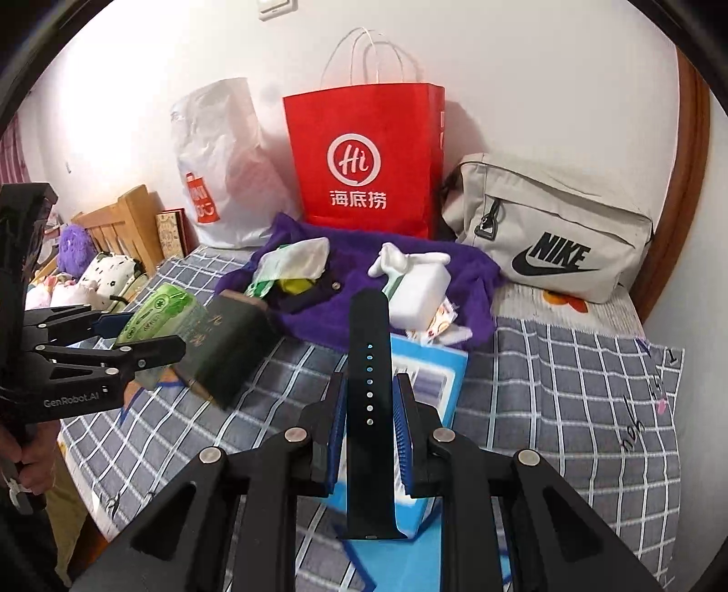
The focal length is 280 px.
(1) Which sits further from the lens, the spot at pixel column 461, row 406 or the spot at pixel column 411, row 480?
Solution: The spot at pixel column 461, row 406
(2) What's the depth to the spot at pixel column 501, row 306? I need it in mm.
Solution: 359 mm
(3) Does the spot at pixel column 594, row 249 fall at a range of less than 180 mm from the camera? Answer yes or no.
Solution: No
